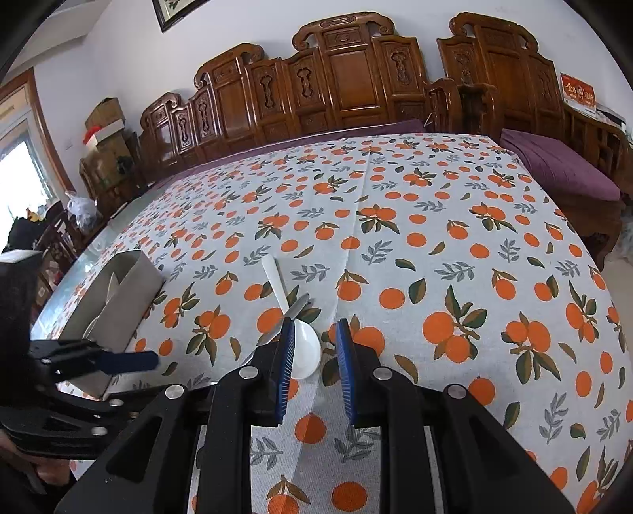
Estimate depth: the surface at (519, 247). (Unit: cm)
18.5 cm.
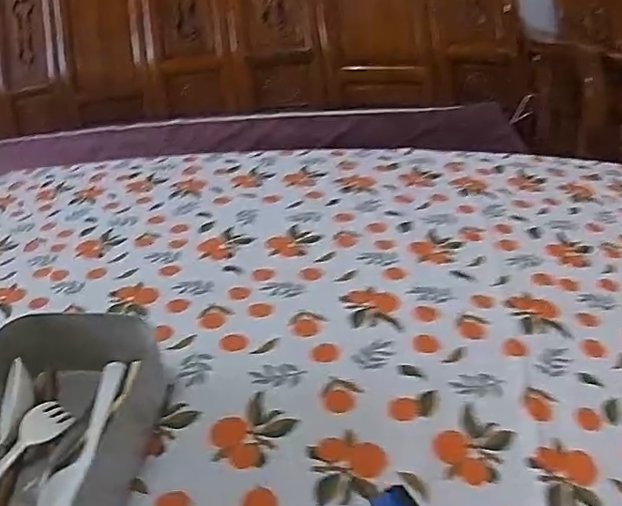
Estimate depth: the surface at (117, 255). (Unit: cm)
56.7 cm.
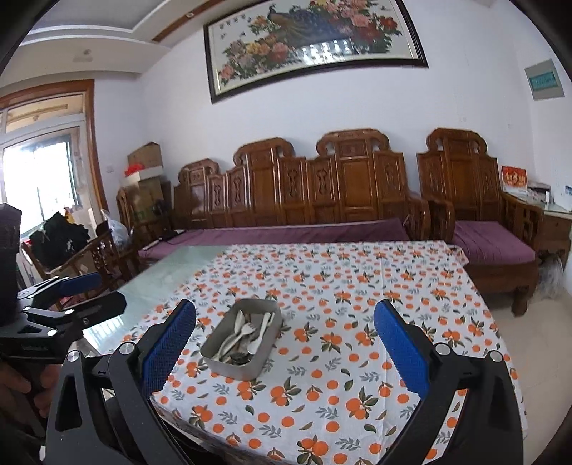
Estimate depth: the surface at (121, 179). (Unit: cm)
190.7 cm.
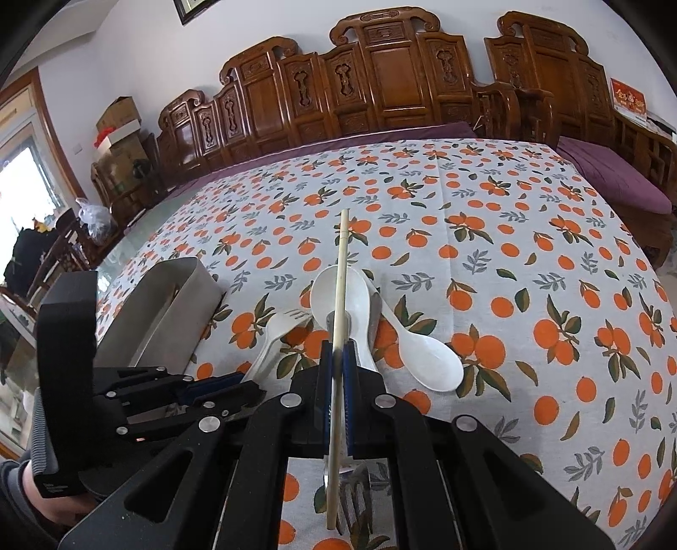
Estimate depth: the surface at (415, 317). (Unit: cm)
20.5 cm.
